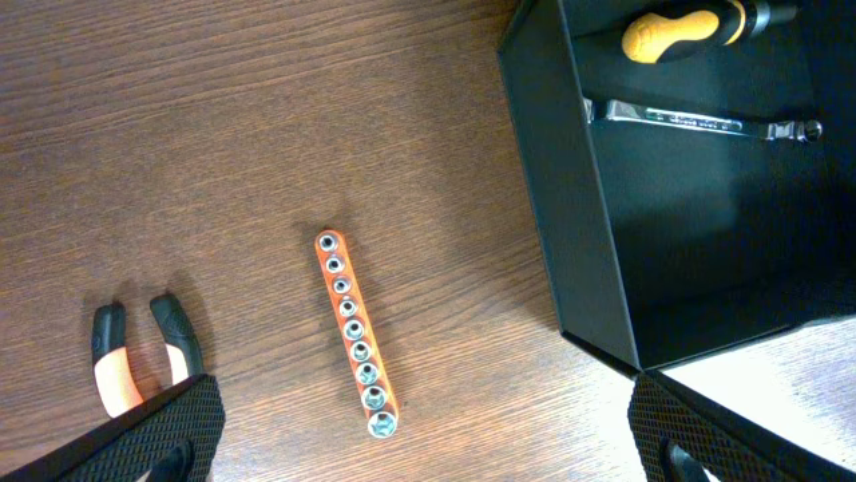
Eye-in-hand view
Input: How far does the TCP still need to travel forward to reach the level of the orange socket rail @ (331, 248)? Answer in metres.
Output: ~0.144 metres
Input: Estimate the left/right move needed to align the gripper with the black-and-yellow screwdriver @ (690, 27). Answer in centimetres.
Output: right: 14.6 centimetres
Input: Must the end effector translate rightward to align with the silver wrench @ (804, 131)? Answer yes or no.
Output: yes
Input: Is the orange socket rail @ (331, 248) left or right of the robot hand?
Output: left
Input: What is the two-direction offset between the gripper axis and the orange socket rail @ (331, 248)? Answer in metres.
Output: left: 0.054 metres / down: 0.037 metres
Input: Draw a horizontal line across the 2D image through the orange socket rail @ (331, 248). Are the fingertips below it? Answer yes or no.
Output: yes
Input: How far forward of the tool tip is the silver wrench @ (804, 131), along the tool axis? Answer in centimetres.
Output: ~20.7 centimetres
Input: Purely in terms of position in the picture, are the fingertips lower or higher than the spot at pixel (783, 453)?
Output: higher
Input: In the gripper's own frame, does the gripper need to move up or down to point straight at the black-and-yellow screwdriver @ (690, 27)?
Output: up
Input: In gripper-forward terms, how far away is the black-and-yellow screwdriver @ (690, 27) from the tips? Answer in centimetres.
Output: ~19.8 centimetres
